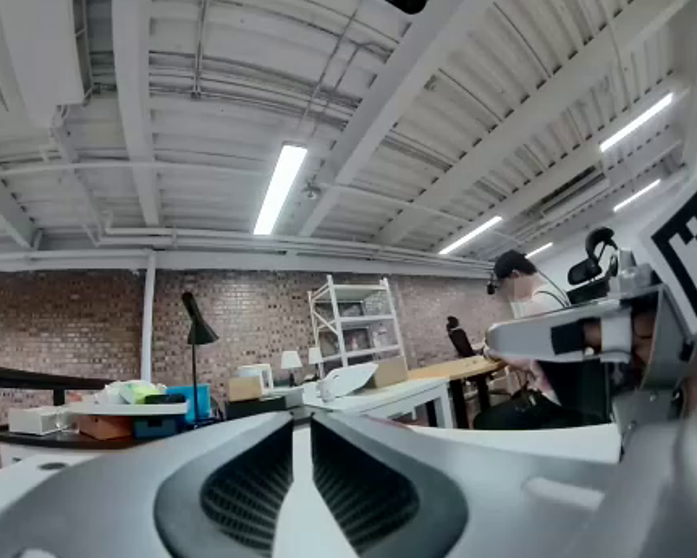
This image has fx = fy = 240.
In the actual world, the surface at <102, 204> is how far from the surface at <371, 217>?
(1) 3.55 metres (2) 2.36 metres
(1)
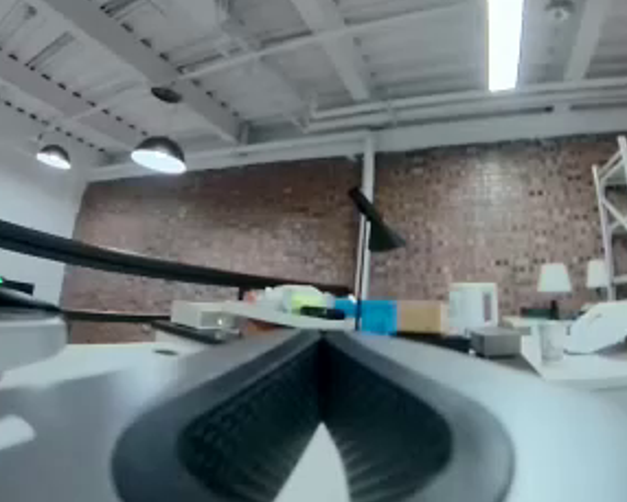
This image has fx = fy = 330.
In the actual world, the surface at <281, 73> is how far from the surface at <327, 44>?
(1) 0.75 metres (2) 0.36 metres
(1)
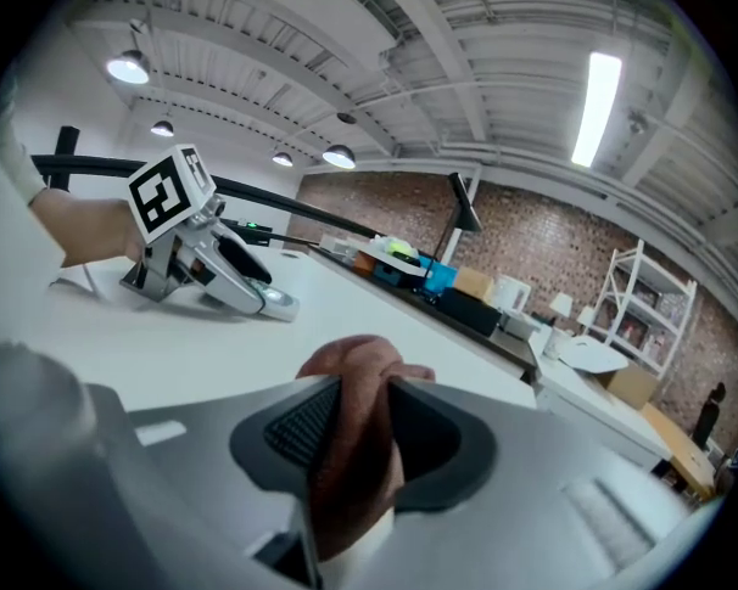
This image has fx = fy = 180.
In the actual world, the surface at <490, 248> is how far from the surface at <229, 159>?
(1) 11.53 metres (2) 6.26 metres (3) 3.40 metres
(2)
